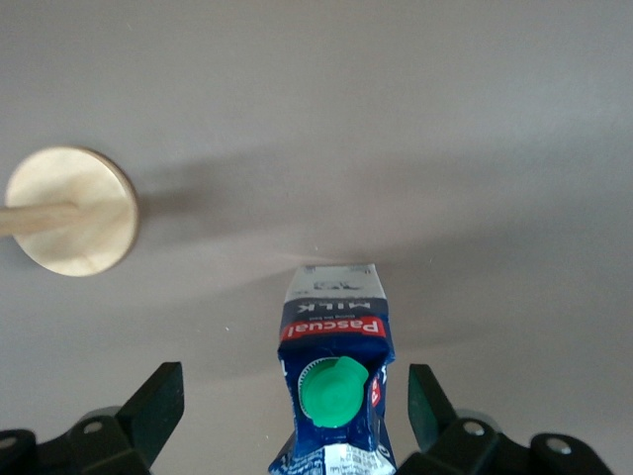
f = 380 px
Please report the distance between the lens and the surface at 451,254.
367 mm
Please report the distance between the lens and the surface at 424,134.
351 mm
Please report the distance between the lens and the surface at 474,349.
381 mm
